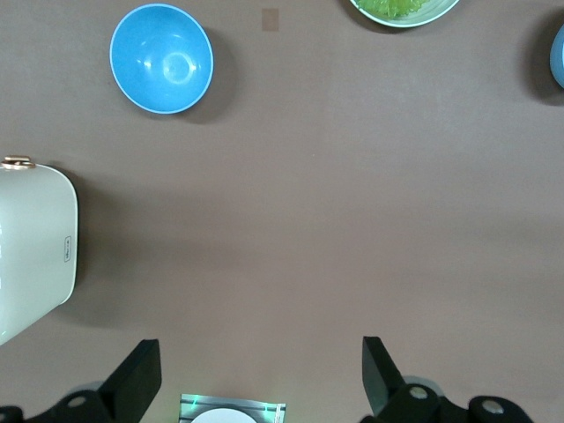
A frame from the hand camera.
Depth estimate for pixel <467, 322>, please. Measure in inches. 23.7
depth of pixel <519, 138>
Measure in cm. 52.6
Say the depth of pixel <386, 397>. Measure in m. 0.113
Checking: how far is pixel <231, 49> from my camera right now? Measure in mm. 492
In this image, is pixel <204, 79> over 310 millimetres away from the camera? Yes
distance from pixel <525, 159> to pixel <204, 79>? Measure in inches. 19.8
